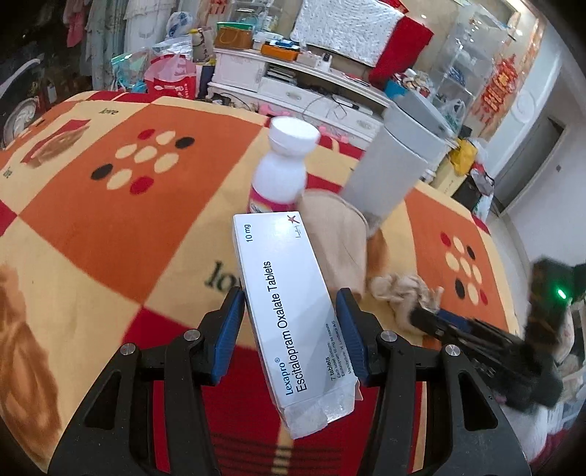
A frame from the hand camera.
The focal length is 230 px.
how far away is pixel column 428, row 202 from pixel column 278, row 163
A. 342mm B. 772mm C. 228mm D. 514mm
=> A.
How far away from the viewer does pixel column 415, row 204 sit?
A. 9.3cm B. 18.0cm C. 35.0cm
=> C.
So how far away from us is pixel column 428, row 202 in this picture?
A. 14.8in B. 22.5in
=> A.
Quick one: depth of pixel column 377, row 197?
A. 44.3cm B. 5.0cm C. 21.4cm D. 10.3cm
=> C.
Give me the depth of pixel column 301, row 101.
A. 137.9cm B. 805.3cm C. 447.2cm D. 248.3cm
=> A.
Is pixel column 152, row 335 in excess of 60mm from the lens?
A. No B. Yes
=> B.
